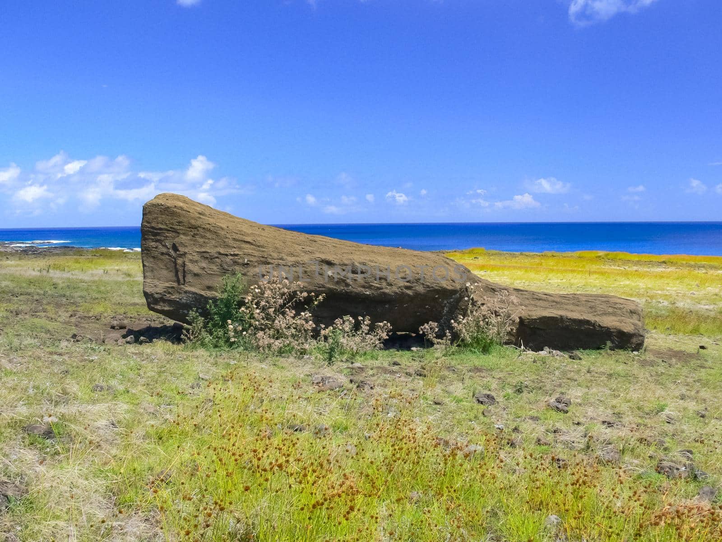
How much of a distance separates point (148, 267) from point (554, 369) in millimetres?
7990

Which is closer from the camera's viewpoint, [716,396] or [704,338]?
[716,396]

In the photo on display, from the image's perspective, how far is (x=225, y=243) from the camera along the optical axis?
34.5 ft

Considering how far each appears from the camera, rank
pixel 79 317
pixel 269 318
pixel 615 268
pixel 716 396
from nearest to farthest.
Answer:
pixel 716 396, pixel 269 318, pixel 79 317, pixel 615 268

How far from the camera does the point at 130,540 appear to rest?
3223mm

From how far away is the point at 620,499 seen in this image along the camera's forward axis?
4086mm

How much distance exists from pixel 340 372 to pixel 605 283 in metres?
22.9

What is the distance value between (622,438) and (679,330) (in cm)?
1055

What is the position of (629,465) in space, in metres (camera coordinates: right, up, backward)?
(2.54, -1.84, -4.93)

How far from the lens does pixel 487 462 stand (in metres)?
4.34

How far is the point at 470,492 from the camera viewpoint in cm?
404

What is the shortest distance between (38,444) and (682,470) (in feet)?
18.5

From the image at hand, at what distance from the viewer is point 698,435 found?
5.93 metres

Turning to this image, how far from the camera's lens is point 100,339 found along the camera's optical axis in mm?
10422

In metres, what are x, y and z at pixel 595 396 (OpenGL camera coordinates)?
(3.37, -1.81, -7.48)

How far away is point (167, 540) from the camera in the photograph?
10.5 ft

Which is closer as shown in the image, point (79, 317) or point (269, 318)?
point (269, 318)

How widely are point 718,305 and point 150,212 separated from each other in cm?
1991

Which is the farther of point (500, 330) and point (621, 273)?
point (621, 273)

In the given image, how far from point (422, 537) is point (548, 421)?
3.19 metres

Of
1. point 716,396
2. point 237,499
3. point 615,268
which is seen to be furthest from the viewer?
point 615,268

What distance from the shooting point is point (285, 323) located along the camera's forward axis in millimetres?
9586

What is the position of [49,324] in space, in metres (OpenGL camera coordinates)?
(-6.75, -1.16, -11.29)
